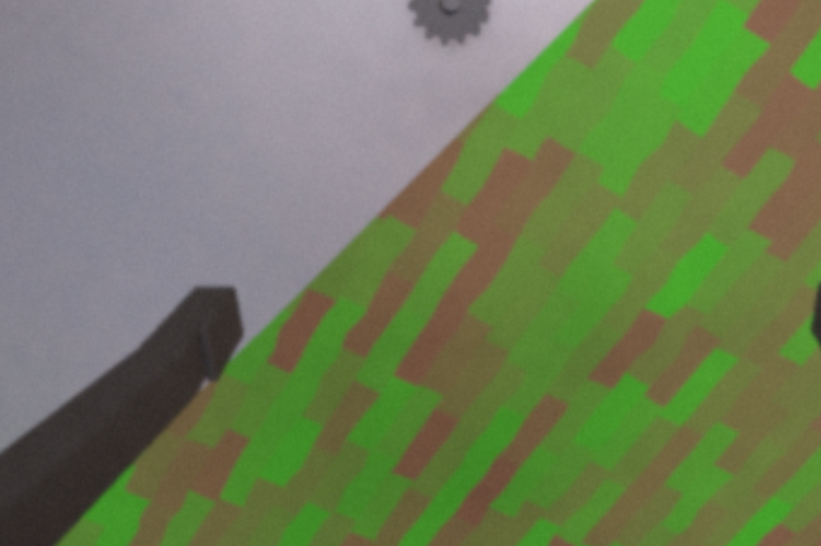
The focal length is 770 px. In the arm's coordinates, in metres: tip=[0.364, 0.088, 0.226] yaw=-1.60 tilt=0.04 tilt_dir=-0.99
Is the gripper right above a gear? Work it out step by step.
Gear: at (450, 18)
Going straight down, the gripper lands at: (506, 79)
Gap right in the image ≈ -0.021 m
Gap up in the image ≈ 0.026 m
Image right, in the arm's axes = (cos(yaw), sin(yaw)) = (cos(-1.60), sin(-1.60)) = (-0.029, -1.000)
Image up, in the arm's axes = (-sin(yaw), cos(yaw)) = (1.000, -0.029)
Move = gap right × image right + gap up × image up = -0.021 × (-0.029, -1.000) + 0.026 × (1.000, -0.029) = (0.027, 0.020) m
New position = tip + move = (0.364, 0.088) + (0.027, 0.020) = (0.391, 0.108) m
Distance to move = √(0.027² + 0.020²) = 0.034 m
Lined up (within 0.02 m)? 0.034 ≥ 0.02, so no
